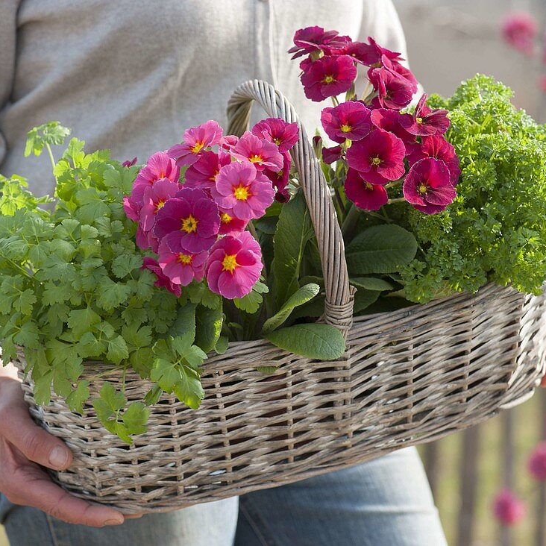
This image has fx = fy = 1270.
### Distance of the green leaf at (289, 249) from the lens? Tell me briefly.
Somewhere near 1062 mm.

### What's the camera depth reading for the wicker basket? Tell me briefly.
About 1062 mm from the camera.

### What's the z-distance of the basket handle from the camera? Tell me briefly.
Close to 1008 mm.

